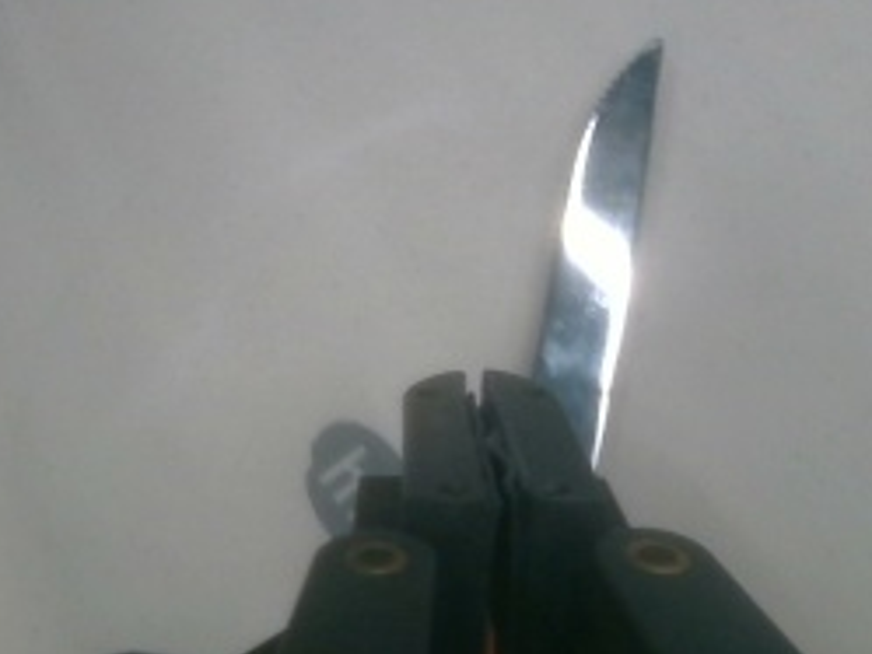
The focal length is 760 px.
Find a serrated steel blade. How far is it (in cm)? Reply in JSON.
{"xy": [593, 239], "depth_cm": 15.6}
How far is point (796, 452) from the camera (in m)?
0.142
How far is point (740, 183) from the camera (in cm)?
15.8
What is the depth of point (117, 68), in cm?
17.4
